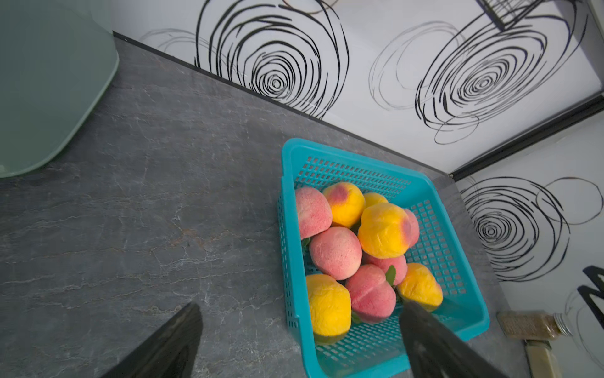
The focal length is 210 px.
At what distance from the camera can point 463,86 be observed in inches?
20.42

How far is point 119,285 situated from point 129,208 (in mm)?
81

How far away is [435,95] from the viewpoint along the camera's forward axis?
53.6cm

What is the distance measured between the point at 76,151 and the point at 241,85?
0.30 meters

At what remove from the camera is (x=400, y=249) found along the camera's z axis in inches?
11.77

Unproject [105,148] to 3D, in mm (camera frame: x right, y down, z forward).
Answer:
(-242, -50, 263)

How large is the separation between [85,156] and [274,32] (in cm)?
34.2

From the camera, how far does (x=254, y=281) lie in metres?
0.29

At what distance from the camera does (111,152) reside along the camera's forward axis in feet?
0.87

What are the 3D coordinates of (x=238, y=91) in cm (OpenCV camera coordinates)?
(-12.5, -18.9, 42.9)

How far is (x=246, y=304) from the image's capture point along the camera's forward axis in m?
0.27

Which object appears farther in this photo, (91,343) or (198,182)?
(198,182)

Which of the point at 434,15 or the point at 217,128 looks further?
the point at 434,15

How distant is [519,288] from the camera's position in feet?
2.06

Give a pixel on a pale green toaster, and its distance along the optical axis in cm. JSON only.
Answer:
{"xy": [49, 98], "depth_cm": 19.5}

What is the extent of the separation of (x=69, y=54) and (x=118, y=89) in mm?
101

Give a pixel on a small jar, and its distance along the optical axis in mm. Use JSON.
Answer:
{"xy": [533, 323], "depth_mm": 483}

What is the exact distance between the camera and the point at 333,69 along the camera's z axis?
1.498 feet

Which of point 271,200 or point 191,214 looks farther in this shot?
point 271,200
